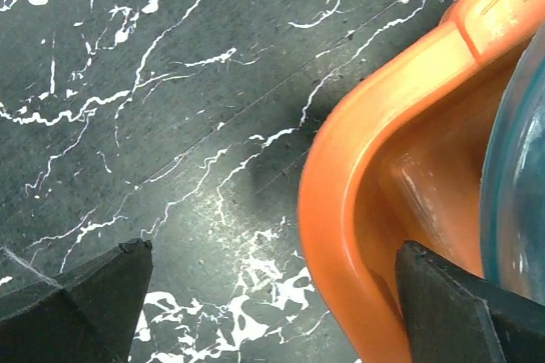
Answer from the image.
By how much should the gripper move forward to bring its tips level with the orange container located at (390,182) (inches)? 1.6 inches.
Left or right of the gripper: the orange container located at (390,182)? I'd say right.
